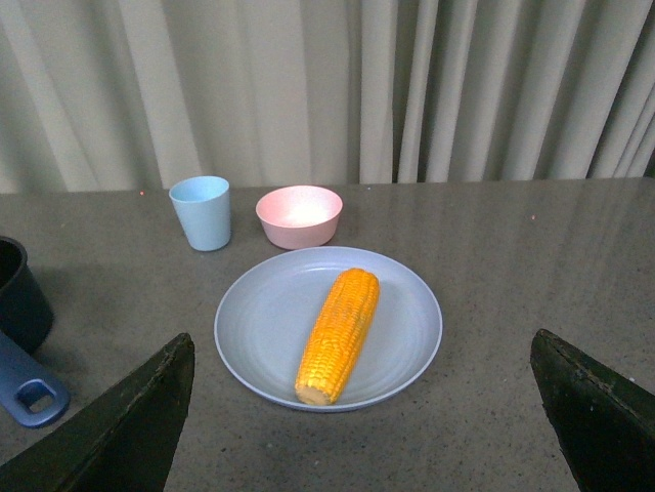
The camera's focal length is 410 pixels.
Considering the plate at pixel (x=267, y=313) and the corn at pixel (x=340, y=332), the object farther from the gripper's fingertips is the plate.
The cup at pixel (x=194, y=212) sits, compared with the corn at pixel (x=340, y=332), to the left in the photo.
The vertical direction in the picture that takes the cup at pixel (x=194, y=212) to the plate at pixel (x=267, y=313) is down.
